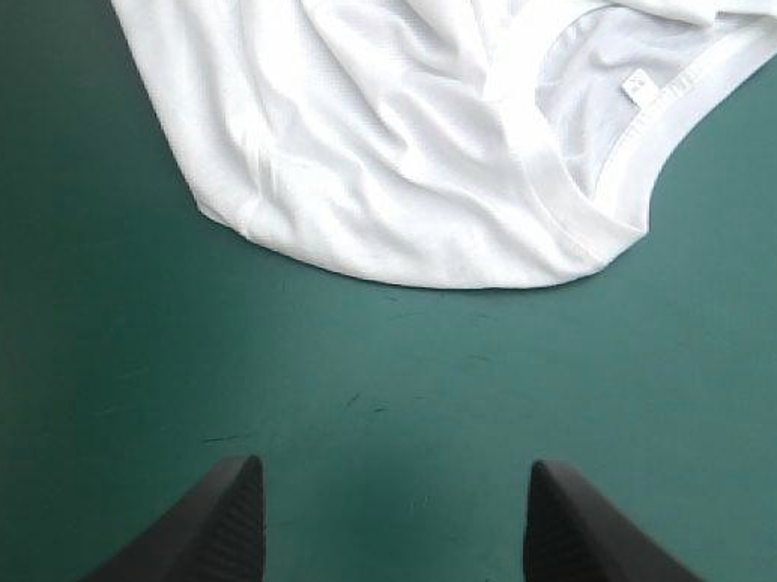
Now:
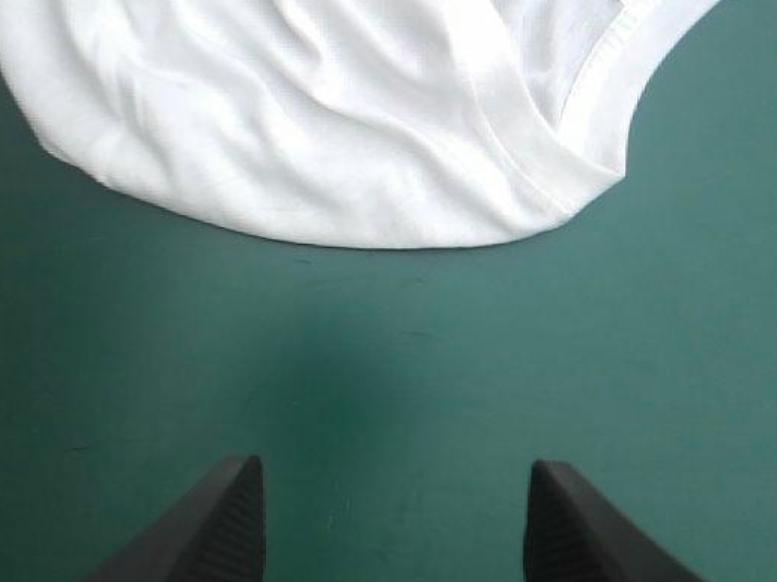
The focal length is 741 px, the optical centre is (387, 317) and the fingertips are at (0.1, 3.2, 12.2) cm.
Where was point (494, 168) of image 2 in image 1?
[541, 227]
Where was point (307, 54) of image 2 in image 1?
[397, 144]
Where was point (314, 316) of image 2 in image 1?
[399, 341]
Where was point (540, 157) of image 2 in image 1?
[577, 219]
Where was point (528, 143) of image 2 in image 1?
[568, 209]
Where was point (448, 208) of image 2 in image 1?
[506, 257]
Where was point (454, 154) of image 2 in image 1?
[510, 216]
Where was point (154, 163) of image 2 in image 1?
[282, 221]
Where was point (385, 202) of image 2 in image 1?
[456, 251]
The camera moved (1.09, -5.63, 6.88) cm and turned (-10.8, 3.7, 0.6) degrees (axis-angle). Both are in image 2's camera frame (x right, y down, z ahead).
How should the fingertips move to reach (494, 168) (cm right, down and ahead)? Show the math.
In image 1: (541, 227)
Lens distortion: small
With the camera's turn undone = (541, 227) rotated by (10.8, -3.7, -0.6) degrees = (495, 81)
Parallax in y = 81 - 168 = -87 px
Pixels from centre = 81 - 317 = -236 px
Depth = (focal length * move down - pixels from centre * move ahead) / parallax = (741 * (-5.63) - (-236) * 6.88) / (-87) = (-4171.83 - (-1623.68)) / (-87) = -2548.15 / (-87) = 29.3 cm
Right of the camera = (x - centre x) * depth / focal length = (494 - 387) * 29.3 / 741 = 4.2 cm
Down from the camera = (y - centre y) * depth / focal length = (168 - 317) * 29.3 / 741 = -5.9 cm
Offset = (right, down, depth) - fingertips = (4.2, -5.9, 29.3) - (0.1, 3.2, 12.2) = (4.1, -9.1, 17.1) cm
Between the fingers? no
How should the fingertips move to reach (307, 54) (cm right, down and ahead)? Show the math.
In image 1: (397, 144)
Lens distortion: small
With the camera's turn undone = (397, 144) rotated by (10.8, -3.7, -0.6) degrees = (345, -12)
Parallax in y = -12 - 54 = -66 px
Pixels from centre = -12 - 317 = -329 px
Depth = (focal length * move down - pixels from centre * move ahead) / parallax = (741 * (-5.63) - (-329) * 6.88) / (-66) = (-4171.83 - (-2263.52)) / (-66) = -1908.31 / (-66) = 28.9 cm
Right of the camera = (x - centre x) * depth / focal length = (307 - 387) * 28.9 / 741 = -3.1 cm
Down from the camera = (y - centre y) * depth / focal length = (54 - 317) * 28.9 / 741 = -10.3 cm
Offset = (right, down, depth) - fingertips = (-3.1, -10.3, 28.9) - (0.1, 3.2, 12.2) = (-3.2, -13.5, 16.7) cm
Between the fingers? no
